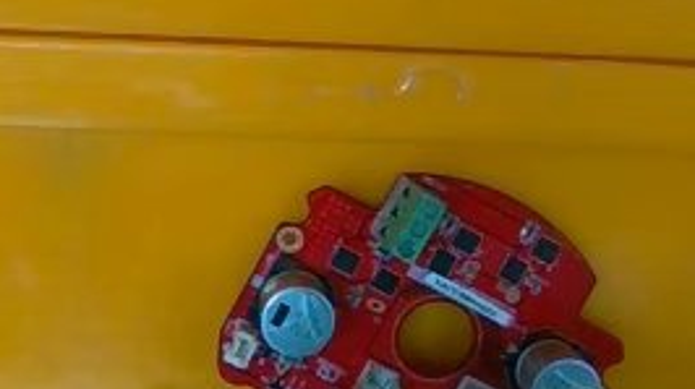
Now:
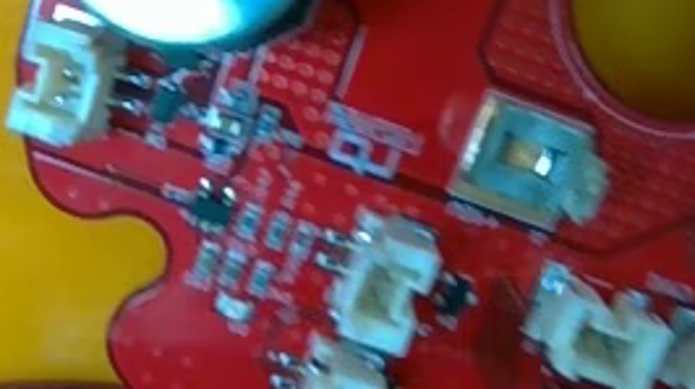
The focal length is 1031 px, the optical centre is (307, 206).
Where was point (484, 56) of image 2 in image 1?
[369, 349]
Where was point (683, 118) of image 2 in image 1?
[428, 374]
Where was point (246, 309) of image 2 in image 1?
out of view
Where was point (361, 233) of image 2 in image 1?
out of view
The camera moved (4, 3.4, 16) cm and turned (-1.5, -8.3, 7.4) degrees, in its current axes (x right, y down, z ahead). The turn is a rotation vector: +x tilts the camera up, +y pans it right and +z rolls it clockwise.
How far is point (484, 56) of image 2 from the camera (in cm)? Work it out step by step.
In image 1: (369, 349)
Lens distortion: small
Corrected for the turn = (369, 349) rotated by (1.5, 8.3, -7.4) degrees = (537, 305)
Shift in y = 305 - 56 = 249 px
Pixels from centre = 305 - 206 = 99 px
Depth = (focal length × move down - pixels from centre × move ahead) / shift = (1031 × 3.4 - 99 × 16) / 249 = (3505.4 - 1584) / 249 = 1921.4 / 249 = 7.7 cm
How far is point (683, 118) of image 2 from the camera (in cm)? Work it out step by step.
In image 1: (428, 374)
Lens distortion: small
Corrected for the turn = (428, 374) rotated by (1.5, 8.3, -7.4) degrees = (602, 324)
Shift in y = 324 - 118 = 206 px
Pixels from centre = 324 - 206 = 118 px
Depth = (focal length × move down - pixels from centre × move ahead) / shift = (1031 × 3.4 - 118 × 16) / 206 = (3505.4 - 1888) / 206 = 1617.4 / 206 = 7.9 cm
